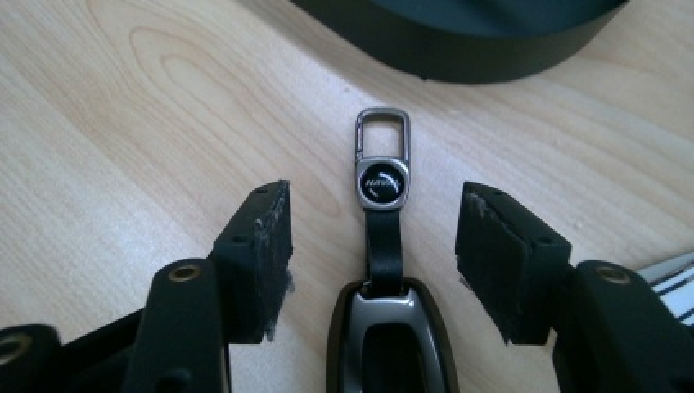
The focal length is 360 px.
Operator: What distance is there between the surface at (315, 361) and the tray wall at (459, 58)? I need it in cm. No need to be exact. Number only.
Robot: 12
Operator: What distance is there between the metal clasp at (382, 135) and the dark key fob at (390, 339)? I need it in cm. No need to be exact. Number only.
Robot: 8
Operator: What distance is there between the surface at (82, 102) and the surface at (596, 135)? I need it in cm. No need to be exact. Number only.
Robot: 21
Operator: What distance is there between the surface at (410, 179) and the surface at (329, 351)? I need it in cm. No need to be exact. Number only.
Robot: 7
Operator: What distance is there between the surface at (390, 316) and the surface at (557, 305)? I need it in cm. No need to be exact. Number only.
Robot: 5
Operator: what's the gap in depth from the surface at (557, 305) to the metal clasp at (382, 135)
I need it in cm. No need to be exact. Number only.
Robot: 7
